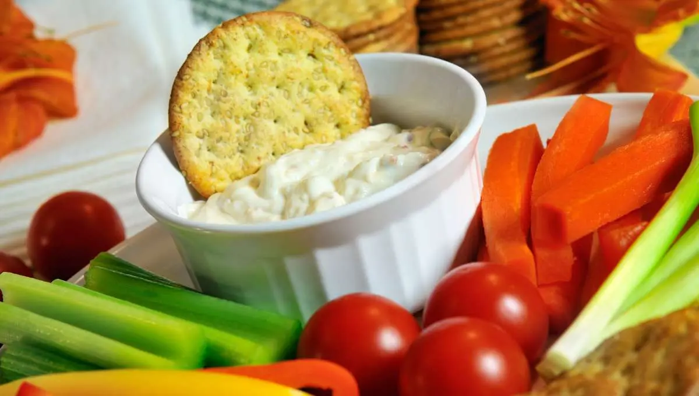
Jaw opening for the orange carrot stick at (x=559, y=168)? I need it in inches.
0.5 inches.
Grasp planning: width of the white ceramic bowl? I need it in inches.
2.9 inches.
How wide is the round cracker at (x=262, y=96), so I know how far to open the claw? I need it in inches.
2.0 inches.
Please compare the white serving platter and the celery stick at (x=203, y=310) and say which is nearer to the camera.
The celery stick.
